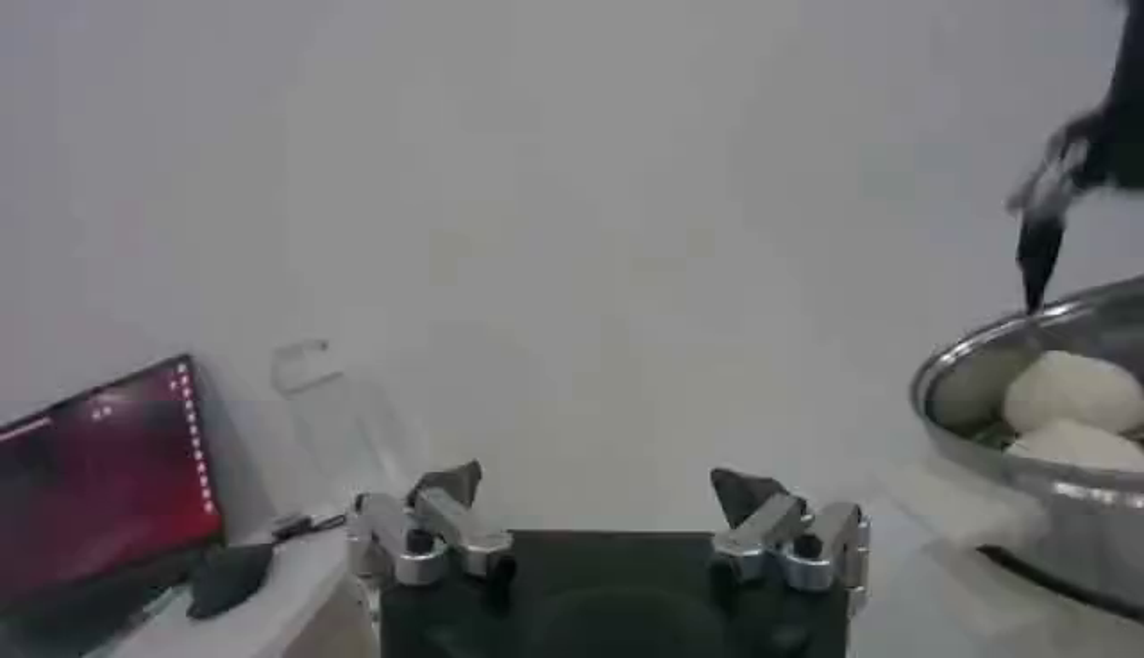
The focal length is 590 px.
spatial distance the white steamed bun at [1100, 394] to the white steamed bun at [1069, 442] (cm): 9.4
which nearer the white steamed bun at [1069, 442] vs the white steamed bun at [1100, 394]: white steamed bun at [1069, 442]
